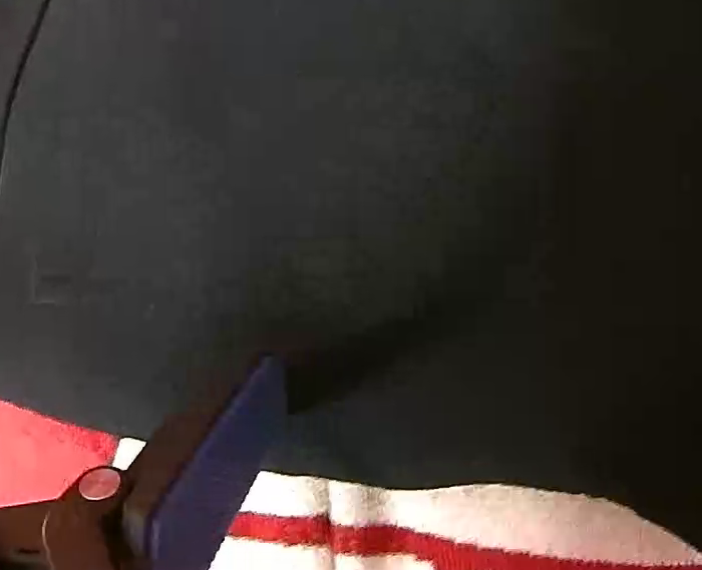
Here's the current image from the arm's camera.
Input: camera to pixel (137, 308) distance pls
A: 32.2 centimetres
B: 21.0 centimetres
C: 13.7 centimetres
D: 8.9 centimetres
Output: C
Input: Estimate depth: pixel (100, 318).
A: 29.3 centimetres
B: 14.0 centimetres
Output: B
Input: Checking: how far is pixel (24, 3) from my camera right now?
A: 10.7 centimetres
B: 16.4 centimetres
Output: B
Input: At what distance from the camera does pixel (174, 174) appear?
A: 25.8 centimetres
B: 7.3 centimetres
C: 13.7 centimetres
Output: C
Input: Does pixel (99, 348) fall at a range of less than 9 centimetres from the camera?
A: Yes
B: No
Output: B
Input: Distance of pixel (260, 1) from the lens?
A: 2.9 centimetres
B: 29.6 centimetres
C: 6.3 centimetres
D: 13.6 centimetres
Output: D
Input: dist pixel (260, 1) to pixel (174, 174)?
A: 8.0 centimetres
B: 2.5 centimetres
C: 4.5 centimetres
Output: C
